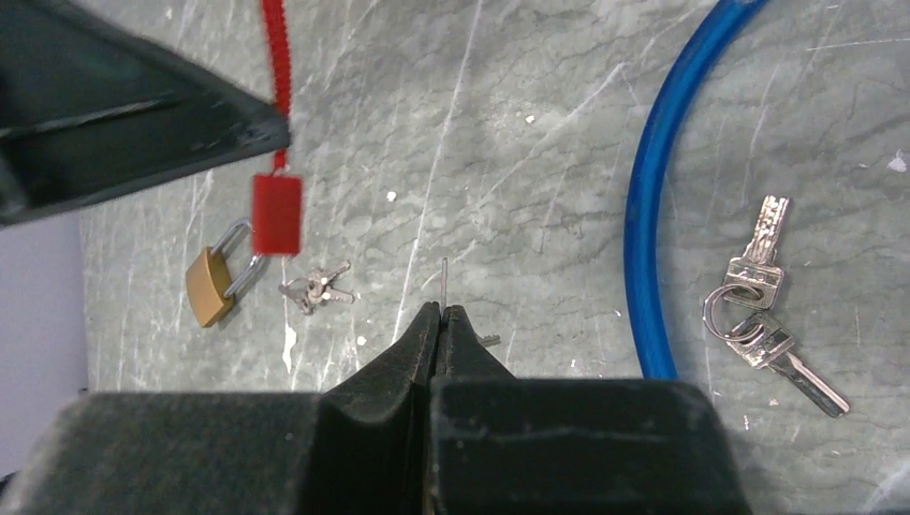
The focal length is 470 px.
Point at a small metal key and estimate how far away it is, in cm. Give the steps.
Pixel: (753, 273)
Edges: (744, 305), (780, 197)
Span in the image = sqrt((780 - 744)**2 + (305 - 197)**2) = 114 px
True span ~ 4.0 cm
Distance from the camera = focal length * true span / span in the image = 470 * 4.0 / 114 = 16.5 cm
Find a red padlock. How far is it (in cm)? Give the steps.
Pixel: (276, 217)
Edges: (276, 175), (276, 254)
Span in the image = 254 - 175 = 79 px
True span ~ 3.0 cm
Distance from the camera = focal length * true span / span in the image = 470 * 3.0 / 79 = 17.8 cm
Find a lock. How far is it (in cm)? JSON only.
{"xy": [213, 289], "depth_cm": 38.6}
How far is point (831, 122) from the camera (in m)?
0.155
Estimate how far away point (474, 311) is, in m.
0.245
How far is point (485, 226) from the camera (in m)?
0.239
